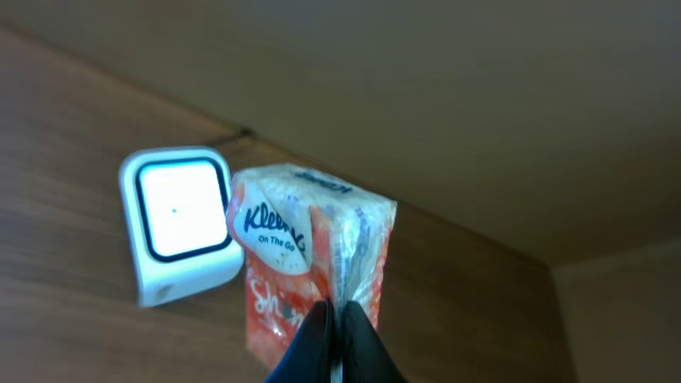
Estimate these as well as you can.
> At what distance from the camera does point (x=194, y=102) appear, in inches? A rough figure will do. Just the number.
17
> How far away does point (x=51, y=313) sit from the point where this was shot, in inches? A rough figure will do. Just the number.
11
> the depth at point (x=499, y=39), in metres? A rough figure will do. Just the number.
0.31
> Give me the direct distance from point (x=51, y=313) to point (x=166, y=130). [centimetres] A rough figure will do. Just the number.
21
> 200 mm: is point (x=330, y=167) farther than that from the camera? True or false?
true
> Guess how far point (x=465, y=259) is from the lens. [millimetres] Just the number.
583
